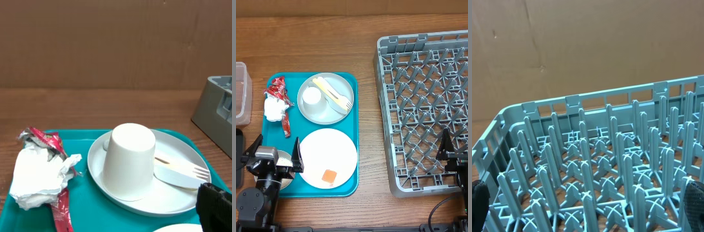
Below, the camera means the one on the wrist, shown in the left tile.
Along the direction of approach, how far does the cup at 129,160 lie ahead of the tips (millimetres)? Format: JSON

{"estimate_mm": 133}

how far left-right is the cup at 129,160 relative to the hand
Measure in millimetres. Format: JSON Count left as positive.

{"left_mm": -38}

